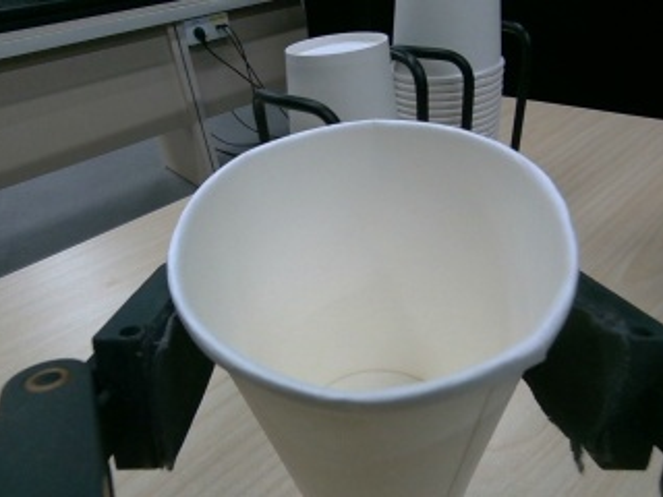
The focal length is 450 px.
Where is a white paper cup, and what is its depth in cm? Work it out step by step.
Pixel: (338, 65)
Edges: (286, 83), (391, 73)
Size in the image = √((391 - 286)² + (83 - 73)²) = 105 px
Actual size ≈ 5.5 cm
Depth = focal length · actual size / size in the image = 450 · 5.5 / 105 = 23.6 cm
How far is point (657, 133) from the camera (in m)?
0.427
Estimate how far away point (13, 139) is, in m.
1.366
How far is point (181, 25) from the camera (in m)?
1.529
